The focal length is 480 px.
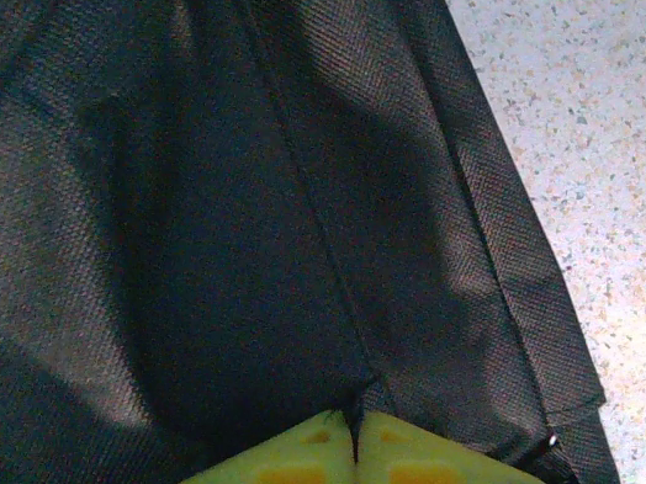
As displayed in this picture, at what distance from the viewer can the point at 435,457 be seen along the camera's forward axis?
70 millimetres

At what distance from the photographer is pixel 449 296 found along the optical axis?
0.440 ft

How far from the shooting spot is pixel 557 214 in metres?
0.21

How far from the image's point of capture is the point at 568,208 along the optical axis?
213mm

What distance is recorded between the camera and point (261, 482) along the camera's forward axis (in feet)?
0.23

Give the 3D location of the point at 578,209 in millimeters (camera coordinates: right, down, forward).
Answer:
(117, -15, 214)

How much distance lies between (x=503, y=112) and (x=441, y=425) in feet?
0.47

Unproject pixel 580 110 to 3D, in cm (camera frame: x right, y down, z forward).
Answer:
(12.0, -6.1, 21.9)

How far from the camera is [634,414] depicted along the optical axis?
0.682 feet

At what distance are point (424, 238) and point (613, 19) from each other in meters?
0.18

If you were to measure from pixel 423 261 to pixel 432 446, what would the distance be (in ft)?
0.22

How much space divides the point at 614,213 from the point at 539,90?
67 millimetres

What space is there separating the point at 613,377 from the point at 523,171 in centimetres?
10.2

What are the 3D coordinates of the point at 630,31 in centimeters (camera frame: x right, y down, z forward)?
(14.9, -10.2, 22.7)

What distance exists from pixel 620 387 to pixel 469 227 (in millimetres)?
140

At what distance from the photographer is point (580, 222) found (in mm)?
213

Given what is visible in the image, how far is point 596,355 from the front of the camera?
0.21 metres

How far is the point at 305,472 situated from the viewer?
7.1cm
